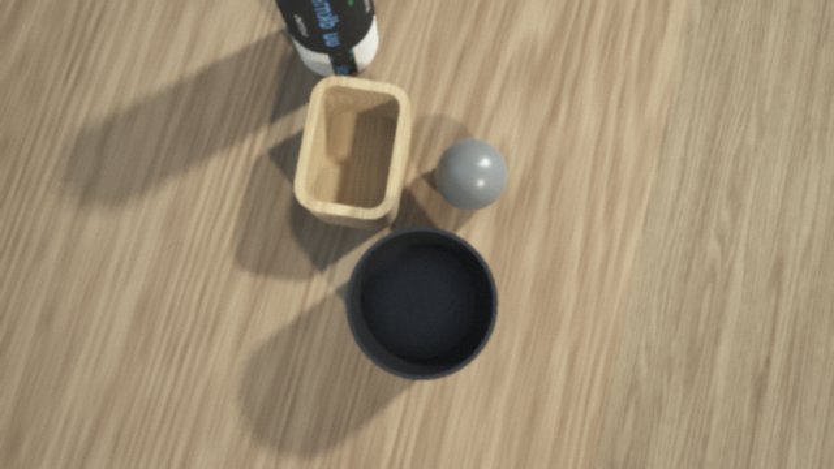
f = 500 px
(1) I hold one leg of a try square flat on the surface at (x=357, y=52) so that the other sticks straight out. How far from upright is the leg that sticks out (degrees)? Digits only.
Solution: 90
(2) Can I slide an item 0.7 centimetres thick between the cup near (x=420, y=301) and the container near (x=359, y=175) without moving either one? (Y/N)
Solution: Y.
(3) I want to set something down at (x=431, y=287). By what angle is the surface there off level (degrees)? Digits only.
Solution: 0
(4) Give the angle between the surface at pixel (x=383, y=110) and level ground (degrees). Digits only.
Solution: 90
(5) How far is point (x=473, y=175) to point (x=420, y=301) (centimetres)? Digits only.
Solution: 8.4
